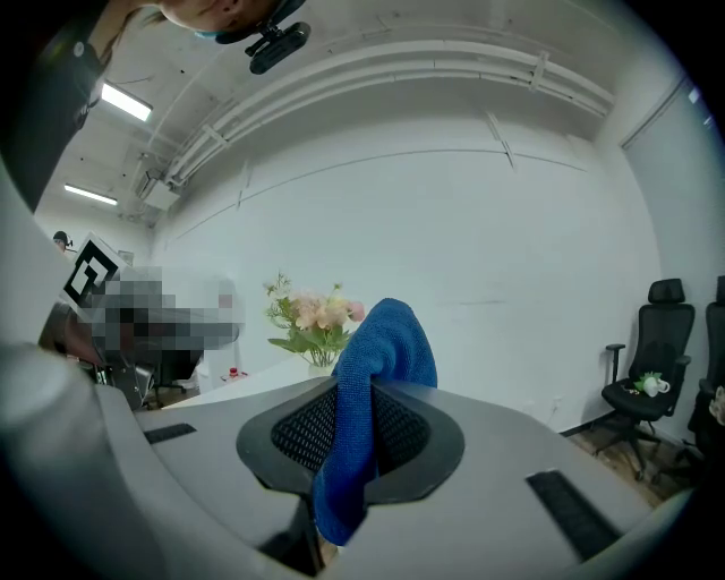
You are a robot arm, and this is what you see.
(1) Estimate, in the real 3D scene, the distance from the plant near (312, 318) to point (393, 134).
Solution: 62.2 inches.
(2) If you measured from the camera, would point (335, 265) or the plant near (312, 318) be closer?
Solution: The plant near (312, 318).
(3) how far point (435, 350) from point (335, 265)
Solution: 32.6 inches.
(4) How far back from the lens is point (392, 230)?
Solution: 41.1 inches.
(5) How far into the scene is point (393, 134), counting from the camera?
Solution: 42.6 inches.
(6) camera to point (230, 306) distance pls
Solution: 56.3 inches.
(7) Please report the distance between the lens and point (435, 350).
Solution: 36.2 inches.
